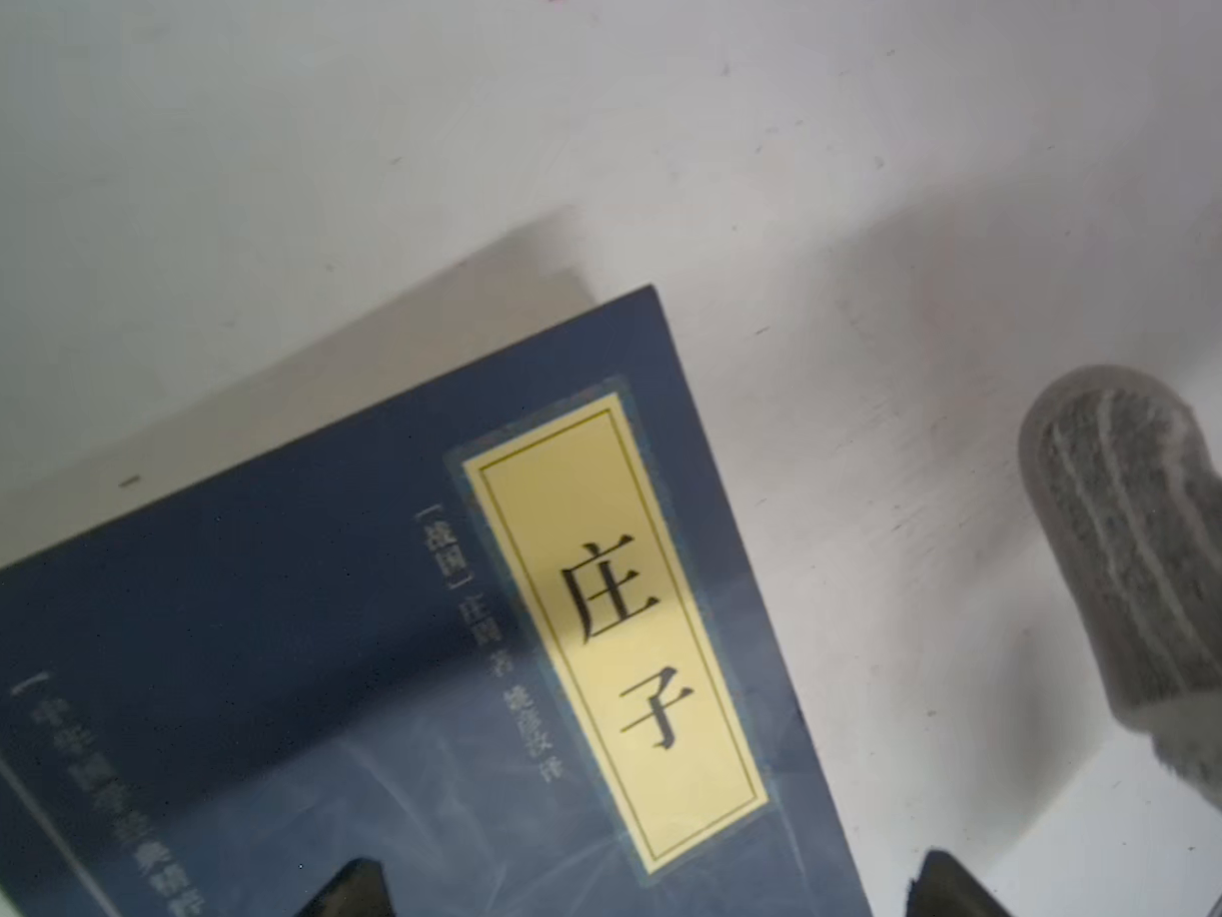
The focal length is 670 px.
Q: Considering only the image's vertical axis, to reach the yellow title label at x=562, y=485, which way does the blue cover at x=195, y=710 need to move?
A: up
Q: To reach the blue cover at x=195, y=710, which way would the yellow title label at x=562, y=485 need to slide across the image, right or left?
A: left
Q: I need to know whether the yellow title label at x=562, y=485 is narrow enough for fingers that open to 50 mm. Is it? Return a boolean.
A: true
